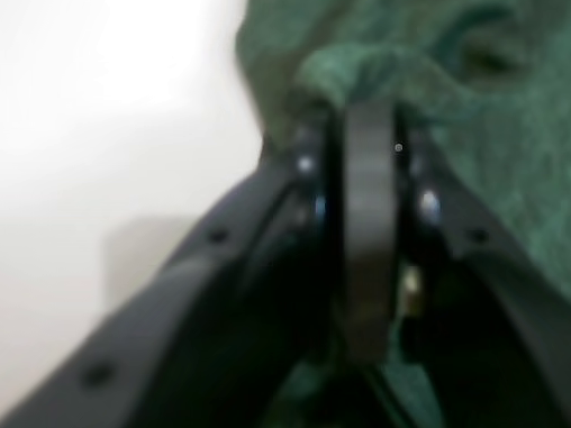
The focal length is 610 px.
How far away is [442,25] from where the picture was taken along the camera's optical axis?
116mm

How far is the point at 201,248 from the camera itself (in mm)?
86

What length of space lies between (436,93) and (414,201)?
34mm

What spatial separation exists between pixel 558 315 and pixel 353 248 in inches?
1.49

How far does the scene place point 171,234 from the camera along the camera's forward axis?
0.453 ft

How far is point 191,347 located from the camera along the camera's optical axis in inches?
2.77

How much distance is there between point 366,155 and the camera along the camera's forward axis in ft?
0.34

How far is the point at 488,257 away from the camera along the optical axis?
0.258 ft

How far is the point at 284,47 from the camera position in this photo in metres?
0.12

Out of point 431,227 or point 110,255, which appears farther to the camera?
point 110,255

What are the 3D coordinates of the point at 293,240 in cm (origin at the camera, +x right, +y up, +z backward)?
(0.2, -0.4, -9.2)

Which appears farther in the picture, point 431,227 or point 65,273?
point 65,273

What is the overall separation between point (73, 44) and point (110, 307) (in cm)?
5.7

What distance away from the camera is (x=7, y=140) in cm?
13.6

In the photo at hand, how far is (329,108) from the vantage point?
4.47 inches

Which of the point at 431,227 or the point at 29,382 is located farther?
the point at 29,382

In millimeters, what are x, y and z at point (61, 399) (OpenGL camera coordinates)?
(-21, -18, -64)

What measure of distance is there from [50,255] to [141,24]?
0.176 feet

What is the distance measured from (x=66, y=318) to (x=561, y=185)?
0.363ft

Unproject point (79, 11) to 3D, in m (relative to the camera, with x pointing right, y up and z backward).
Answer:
(-0.042, 0.042, -0.130)
